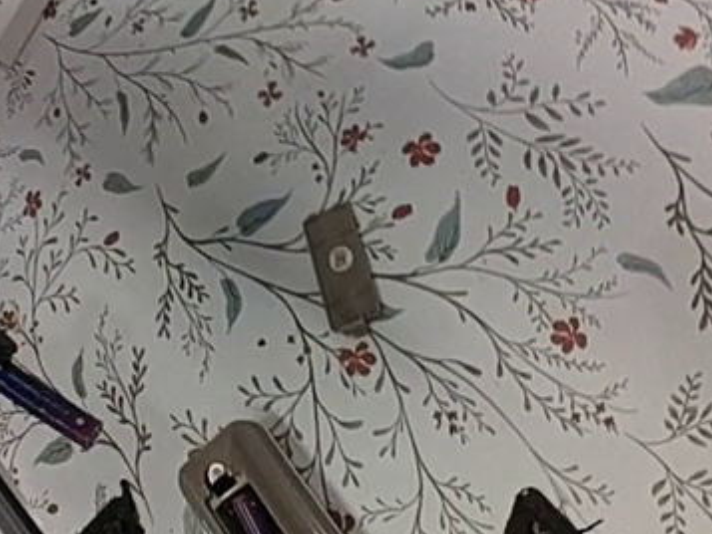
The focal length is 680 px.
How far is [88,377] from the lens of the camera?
13.55 inches

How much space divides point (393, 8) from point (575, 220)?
0.14 meters

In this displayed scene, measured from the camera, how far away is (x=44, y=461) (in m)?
0.34

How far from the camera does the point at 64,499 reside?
1.086 ft

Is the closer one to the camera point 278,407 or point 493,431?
point 493,431

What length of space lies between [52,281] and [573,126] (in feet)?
0.97

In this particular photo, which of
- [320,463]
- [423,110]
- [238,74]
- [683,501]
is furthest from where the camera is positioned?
[238,74]

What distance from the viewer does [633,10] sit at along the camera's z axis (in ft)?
0.90

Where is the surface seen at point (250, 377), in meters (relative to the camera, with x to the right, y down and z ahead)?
(-0.048, 0.051, 0.306)

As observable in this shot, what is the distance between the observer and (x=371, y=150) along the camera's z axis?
31.0 cm

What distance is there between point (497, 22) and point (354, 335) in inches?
6.21

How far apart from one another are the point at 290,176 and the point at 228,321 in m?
0.08

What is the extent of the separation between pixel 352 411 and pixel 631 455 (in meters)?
0.12

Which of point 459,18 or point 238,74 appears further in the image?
point 238,74

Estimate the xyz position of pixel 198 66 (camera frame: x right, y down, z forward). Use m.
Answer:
(-0.090, -0.113, 0.368)

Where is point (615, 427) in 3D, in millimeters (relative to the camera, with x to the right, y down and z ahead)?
(97, 62, 240)

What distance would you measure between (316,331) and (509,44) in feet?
0.51

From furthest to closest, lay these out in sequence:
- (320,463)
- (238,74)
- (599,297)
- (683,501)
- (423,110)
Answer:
(238,74), (423,110), (320,463), (599,297), (683,501)

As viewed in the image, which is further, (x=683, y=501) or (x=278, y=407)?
(x=278, y=407)

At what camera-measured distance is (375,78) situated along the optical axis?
1.043 feet

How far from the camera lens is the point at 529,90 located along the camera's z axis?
0.935ft

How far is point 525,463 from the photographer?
0.25 meters

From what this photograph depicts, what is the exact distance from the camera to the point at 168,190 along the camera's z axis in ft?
1.16
